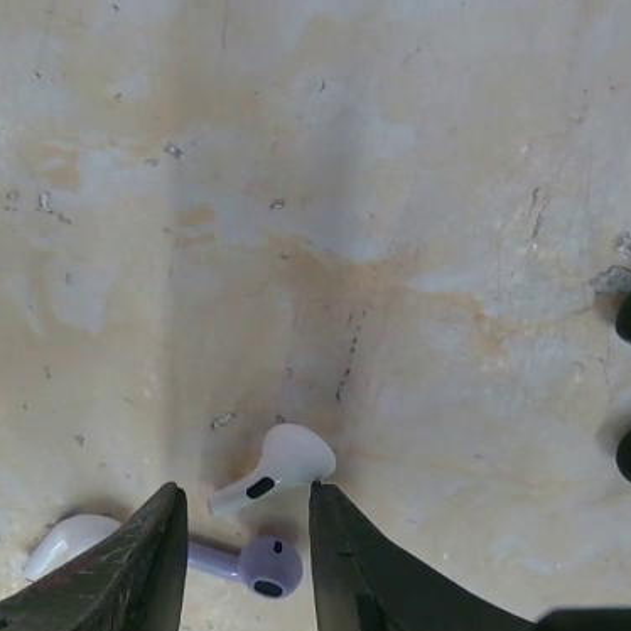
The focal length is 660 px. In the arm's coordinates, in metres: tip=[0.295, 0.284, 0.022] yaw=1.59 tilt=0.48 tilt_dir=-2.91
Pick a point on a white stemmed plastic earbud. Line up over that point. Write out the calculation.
White stemmed plastic earbud: pixel (277, 463)
Going straight down, the gripper lands at: (251, 495)
Gap right in the image ~ 0.006 m
Gap up in the image ~ 0.009 m
Image right, in the arm's axes = (cos(yaw), sin(yaw)) = (cos(1.59), sin(1.59)) = (-0.019, 1.000)
Image up, in the arm's axes = (-sin(yaw), cos(yaw)) = (-1.000, -0.019)
Move = gap right * image right + gap up * image up = 0.006 * (-0.019, 1.000) + 0.009 * (-1.000, -0.019) = (-0.009, 0.006) m
New position = tip + move = (0.295, 0.284) + (-0.009, 0.006) = (0.286, 0.290) m
Length of the move = sqrt((-0.009)**2 + 0.006**2) = 0.011 m
Lined up before moving (within 0.02 m)? 0.011 < 0.02, so yes
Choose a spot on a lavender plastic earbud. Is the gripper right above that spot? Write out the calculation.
Lavender plastic earbud: pixel (255, 564)
Going straight down, the gripper lands at: (251, 495)
Gap right in the image ~ 0.002 m
Gap up in the image ~ -0.017 m
Image right, in the arm's axes = (cos(yaw), sin(yaw)) = (cos(1.59), sin(1.59)) = (-0.019, 1.000)
Image up, in the arm's axes = (-sin(yaw), cos(yaw)) = (-1.000, -0.019)
Move = gap right * image right + gap up * image up = 0.002 * (-0.019, 1.000) + (-0.017) * (-1.000, -0.019) = (0.017, 0.002) m
New position = tip + move = (0.295, 0.284) + (0.017, 0.002) = (0.312, 0.286) m
Length of the move = sqrt(0.017**2 + 0.002**2) = 0.017 m
Lined up (within 0.02 m)? 0.017 < 0.02, so yes
